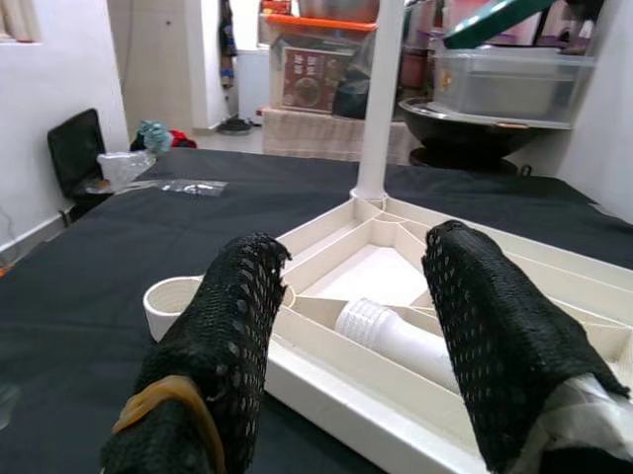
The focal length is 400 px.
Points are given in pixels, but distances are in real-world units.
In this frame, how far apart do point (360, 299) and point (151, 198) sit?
1.233ft

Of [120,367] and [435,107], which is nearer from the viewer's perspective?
[120,367]

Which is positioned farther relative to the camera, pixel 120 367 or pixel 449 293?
pixel 120 367

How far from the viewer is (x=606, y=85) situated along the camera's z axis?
0.715 metres

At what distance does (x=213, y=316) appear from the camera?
2.59 inches

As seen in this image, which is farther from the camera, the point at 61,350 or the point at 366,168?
the point at 366,168

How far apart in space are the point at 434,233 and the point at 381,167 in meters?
0.431

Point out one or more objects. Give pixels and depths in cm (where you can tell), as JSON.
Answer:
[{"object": "big dark wok-like pan", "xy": [465, 124], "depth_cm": 82.1}, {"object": "black chair", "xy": [77, 148]}, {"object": "clear plastic box", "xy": [514, 84]}, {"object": "crumpled plastic bag", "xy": [125, 169]}]

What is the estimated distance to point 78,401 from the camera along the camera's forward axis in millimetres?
266

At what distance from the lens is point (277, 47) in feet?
3.838

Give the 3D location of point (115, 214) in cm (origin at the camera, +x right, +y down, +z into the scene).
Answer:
(-25.6, -2.3, 51.1)

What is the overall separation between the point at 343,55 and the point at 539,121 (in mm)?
569

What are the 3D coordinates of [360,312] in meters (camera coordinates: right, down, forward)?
(0.033, 0.060, 0.301)

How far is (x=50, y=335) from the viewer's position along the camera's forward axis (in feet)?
1.037

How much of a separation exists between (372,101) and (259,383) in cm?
45.0

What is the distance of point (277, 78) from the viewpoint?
3.943ft

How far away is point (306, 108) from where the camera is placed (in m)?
1.208

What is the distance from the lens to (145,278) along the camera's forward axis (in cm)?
39.2
